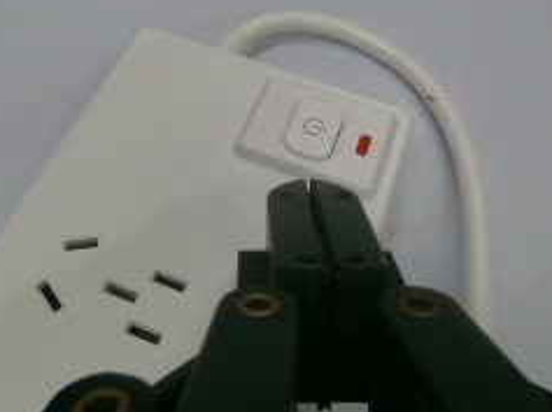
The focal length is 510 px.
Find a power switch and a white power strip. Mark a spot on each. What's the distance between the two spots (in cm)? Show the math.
Power switch: pixel (315, 122), depth ≈ 13.5 cm
White power strip: pixel (103, 275), depth ≈ 11.6 cm
Offset across the image ≈ 6.3 cm
Depth offset = 13.5 - 11.6 = 1.9 cm
Distance = √(offset across the image² + depth offset²) = √(6.3² + 1.9²) = 6.6 cm
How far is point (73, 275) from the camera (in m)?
0.116
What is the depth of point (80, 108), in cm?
16.8
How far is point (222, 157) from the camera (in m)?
0.131
